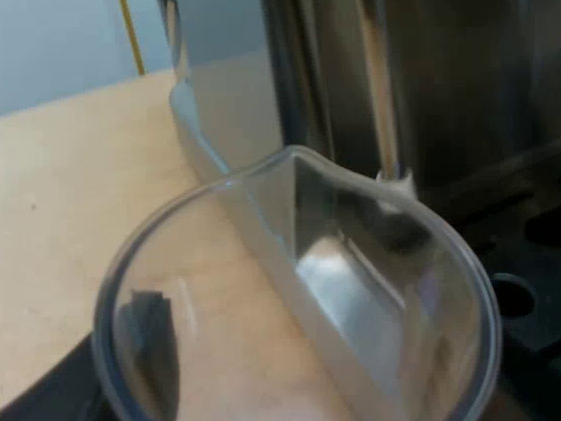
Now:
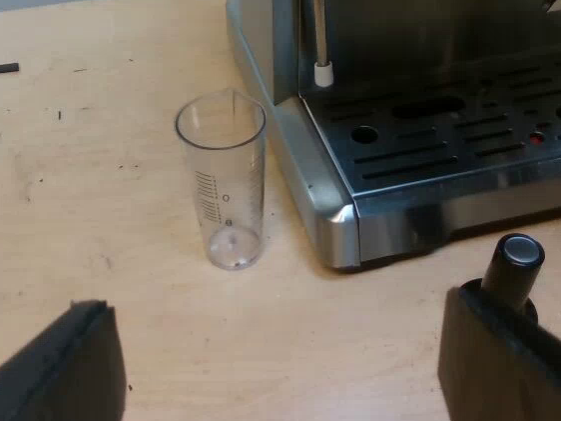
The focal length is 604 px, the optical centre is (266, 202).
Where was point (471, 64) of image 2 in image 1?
out of view
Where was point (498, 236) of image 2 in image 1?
out of view
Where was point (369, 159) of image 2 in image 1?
[541, 354]
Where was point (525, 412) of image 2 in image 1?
on the gripper
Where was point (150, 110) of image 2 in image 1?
[71, 290]
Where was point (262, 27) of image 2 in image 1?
[249, 124]
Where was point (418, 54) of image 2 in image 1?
[529, 122]
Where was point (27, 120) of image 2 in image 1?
out of view
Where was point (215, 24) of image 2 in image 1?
[156, 130]
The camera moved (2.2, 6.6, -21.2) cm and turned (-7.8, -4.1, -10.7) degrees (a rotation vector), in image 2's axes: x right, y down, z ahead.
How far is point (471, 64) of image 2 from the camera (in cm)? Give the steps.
In image 1: out of view, so can't triangulate
Depth by eye: about 47.1 cm
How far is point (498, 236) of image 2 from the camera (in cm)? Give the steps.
In image 1: out of view, so can't triangulate
Depth by eye: about 42.4 cm
